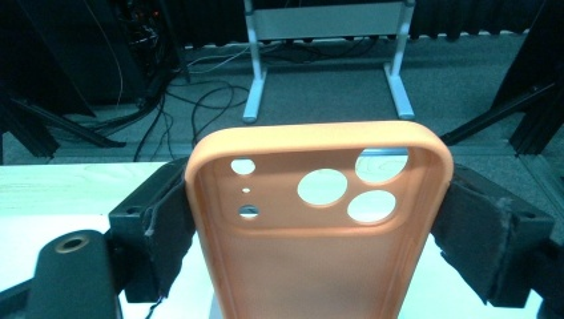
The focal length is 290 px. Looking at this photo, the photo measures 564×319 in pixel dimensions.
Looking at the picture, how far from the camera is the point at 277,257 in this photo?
100 mm

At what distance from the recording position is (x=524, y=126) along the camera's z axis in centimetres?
110.1

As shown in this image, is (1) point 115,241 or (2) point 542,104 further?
(2) point 542,104

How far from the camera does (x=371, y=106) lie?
142.7 centimetres

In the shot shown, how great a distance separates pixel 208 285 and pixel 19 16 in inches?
51.77

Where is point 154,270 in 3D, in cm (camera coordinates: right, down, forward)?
(-3.0, 2.6, 6.7)

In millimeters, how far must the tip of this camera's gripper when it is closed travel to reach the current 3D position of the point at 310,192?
213

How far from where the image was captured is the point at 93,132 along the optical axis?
132.5 centimetres

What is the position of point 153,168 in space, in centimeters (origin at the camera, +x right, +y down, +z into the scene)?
(-17.0, 1.3, 38.3)

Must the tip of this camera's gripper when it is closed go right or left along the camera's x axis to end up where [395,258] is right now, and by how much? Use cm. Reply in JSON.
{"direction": "right", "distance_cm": 3.1}

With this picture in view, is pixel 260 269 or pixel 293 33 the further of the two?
pixel 293 33

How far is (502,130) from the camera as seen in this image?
122.4 cm

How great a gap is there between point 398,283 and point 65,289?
9.8 centimetres

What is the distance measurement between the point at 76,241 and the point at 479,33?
2.378 meters

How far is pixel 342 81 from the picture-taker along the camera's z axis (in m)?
1.599

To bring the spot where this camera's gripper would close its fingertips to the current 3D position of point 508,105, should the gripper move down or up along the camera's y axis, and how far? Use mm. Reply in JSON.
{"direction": "up", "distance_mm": 196}

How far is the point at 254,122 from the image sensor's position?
141.2cm

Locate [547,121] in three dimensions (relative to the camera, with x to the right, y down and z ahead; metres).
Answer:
(0.957, -0.133, 1.033)

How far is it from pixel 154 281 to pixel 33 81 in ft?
5.050

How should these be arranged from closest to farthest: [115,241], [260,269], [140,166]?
[115,241], [260,269], [140,166]

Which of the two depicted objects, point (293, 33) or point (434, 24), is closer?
point (293, 33)

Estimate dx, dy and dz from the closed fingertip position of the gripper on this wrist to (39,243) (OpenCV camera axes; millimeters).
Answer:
(-255, 80, 179)

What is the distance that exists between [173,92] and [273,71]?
0.592 metres

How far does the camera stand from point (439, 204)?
0.269ft

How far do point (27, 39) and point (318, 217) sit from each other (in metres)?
1.457

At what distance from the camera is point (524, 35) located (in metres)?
1.804

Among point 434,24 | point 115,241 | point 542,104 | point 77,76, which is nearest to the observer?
point 115,241
